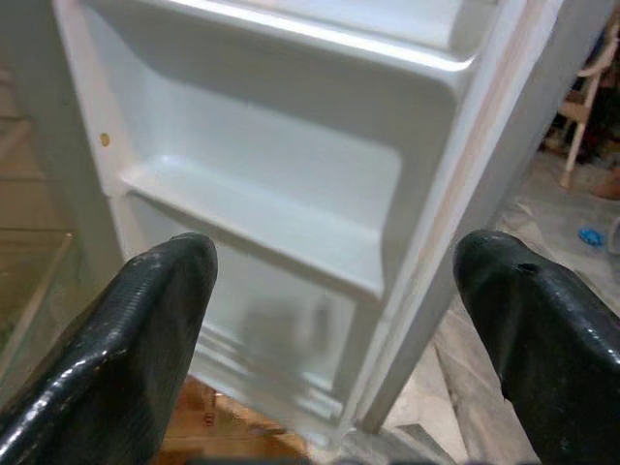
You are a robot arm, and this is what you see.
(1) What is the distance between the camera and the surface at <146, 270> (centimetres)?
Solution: 7.2 cm
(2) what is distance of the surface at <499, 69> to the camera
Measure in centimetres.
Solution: 26.0 cm
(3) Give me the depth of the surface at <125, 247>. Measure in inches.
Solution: 20.6 in
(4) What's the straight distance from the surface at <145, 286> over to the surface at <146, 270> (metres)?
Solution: 0.005 m
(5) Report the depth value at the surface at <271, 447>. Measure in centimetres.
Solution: 84.4 cm
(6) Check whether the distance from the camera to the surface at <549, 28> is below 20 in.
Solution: yes
